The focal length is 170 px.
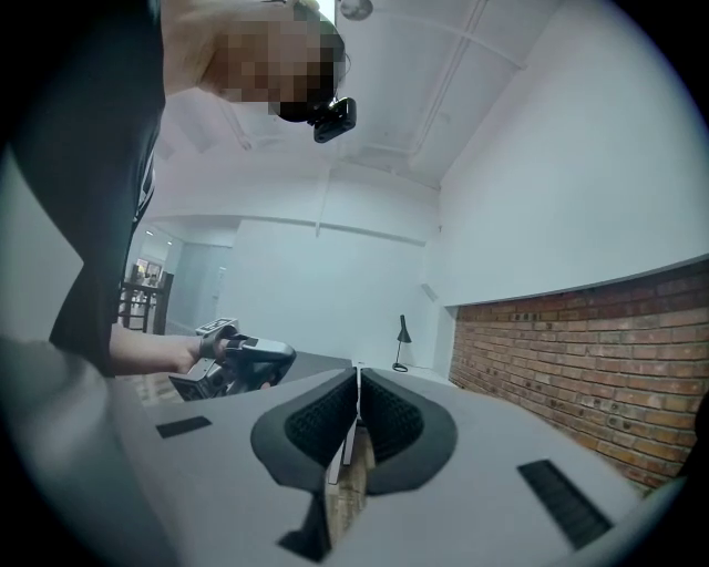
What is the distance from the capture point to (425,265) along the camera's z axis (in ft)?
5.274

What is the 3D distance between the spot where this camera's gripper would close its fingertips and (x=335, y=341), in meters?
1.495

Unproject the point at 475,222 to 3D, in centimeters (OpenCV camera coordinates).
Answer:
(92.7, -51.0, 115.3)

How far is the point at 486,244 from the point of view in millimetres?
1021

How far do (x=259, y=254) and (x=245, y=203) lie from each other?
2.281 feet

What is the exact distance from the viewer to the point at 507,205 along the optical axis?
81.6 centimetres

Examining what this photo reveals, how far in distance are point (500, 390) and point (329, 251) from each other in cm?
179.4

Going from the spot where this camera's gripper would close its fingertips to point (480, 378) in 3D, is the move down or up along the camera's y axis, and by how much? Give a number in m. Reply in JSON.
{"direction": "down", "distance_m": 0.629}

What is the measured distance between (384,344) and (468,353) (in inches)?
29.18

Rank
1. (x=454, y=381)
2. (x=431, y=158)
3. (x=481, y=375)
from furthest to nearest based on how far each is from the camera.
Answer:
(x=431, y=158) → (x=454, y=381) → (x=481, y=375)

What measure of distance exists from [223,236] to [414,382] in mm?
2469

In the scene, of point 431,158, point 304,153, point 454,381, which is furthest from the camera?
point 304,153

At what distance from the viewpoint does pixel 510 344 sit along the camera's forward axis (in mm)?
807

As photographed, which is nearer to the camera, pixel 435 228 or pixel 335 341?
pixel 335 341

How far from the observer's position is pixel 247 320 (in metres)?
1.466

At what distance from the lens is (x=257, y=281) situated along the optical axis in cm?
153.7

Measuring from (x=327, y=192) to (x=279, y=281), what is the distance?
110.1 cm

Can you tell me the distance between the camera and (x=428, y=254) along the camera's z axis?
63.24 inches

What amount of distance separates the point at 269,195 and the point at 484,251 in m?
2.187

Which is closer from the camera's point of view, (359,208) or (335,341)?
(335,341)

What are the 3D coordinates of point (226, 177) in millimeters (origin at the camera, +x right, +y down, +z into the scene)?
(-1811, -1448, 1666)

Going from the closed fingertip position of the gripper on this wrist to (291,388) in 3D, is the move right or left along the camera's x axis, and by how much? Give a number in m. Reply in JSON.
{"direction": "left", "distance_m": 0.029}

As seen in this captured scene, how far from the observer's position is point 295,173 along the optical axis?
1.726m

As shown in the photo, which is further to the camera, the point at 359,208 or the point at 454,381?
the point at 359,208

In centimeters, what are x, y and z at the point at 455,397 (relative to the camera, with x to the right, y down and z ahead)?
(4.5, 5.3, 6.4)

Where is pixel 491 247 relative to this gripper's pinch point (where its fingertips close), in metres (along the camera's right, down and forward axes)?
(0.906, -0.313, 0.865)

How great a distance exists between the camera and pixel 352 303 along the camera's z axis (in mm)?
1581
